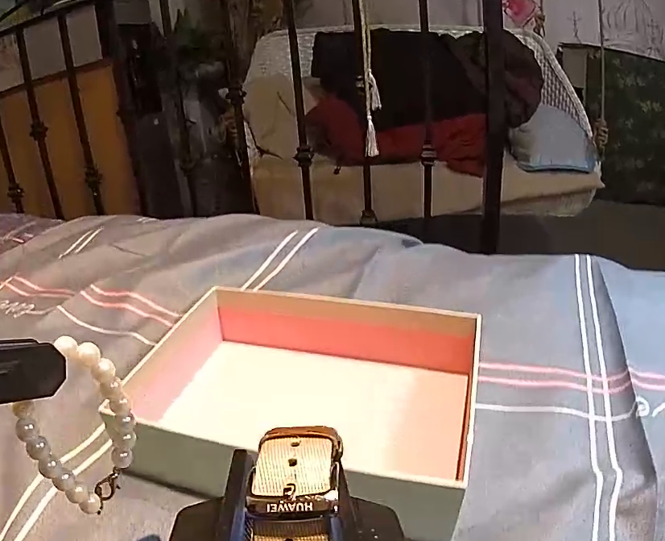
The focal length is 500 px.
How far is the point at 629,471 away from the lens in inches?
9.14

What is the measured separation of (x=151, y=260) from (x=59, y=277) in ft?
0.365

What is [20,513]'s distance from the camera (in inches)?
8.47

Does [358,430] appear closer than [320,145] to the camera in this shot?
Yes

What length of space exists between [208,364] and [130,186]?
719 mm

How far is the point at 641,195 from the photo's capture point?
2067mm

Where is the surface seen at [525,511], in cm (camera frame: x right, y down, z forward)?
(10.4, 12.1, 22.2)

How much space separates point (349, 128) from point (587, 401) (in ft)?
3.997

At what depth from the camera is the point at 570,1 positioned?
2.088 m

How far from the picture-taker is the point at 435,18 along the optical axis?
88.48 inches

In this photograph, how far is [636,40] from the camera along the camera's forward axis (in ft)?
6.913

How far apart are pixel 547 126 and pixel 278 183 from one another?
850mm

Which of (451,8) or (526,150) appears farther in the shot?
(451,8)

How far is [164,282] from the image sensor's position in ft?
1.459

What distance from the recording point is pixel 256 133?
1524 mm

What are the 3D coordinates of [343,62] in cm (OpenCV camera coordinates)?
(4.7, -67.8, 151.9)

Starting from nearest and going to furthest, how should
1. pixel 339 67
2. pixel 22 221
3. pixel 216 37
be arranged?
pixel 22 221
pixel 339 67
pixel 216 37

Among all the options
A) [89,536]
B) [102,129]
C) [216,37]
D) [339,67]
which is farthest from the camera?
[216,37]

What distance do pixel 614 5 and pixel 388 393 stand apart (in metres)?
2.737

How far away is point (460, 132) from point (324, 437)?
1.385m

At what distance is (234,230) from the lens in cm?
55.6

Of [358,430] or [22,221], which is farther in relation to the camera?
[22,221]

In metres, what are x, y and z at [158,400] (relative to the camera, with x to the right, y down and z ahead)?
(-0.113, 0.083, 0.301)
